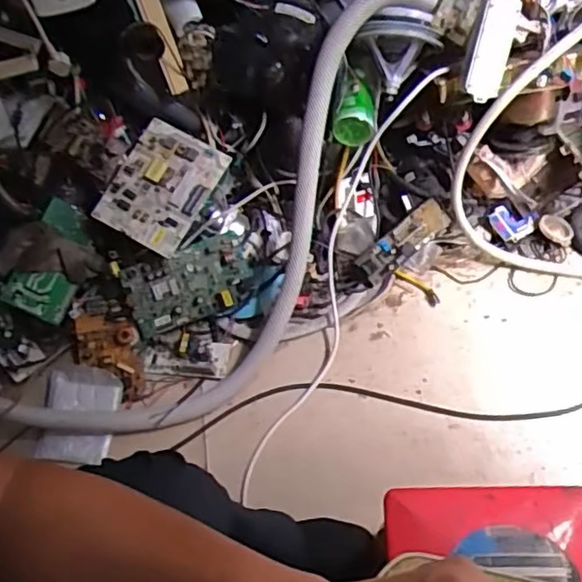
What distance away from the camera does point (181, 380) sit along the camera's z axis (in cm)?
105.6

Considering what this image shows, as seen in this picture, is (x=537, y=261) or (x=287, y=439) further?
(x=537, y=261)

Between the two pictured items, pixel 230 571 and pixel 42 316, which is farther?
pixel 42 316

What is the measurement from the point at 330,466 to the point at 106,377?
39.9 centimetres

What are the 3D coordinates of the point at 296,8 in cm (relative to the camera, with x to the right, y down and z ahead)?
(0.9, -45.2, 99.6)

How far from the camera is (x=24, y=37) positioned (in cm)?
87.5

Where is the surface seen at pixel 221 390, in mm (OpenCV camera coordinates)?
(-117, 167, 1039)

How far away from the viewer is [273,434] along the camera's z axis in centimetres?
101.6

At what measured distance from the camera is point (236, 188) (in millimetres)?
1155

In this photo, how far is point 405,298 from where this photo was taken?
43.85 inches

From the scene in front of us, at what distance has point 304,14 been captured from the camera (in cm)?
100.0

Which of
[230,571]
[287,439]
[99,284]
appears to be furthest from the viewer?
[99,284]

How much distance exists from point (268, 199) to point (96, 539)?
84.9cm

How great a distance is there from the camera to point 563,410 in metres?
0.995

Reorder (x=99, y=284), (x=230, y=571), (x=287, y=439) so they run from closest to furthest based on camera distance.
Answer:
(x=230, y=571)
(x=287, y=439)
(x=99, y=284)

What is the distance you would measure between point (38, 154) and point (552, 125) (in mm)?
879

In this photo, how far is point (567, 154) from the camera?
1086 mm

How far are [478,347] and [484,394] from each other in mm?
89

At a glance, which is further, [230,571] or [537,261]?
[537,261]

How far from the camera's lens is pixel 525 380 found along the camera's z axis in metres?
1.027

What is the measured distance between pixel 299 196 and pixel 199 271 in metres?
0.219

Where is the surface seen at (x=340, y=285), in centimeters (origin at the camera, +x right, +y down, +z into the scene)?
(9.1, -1.0, 112.4)

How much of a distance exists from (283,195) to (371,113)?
22.6 cm
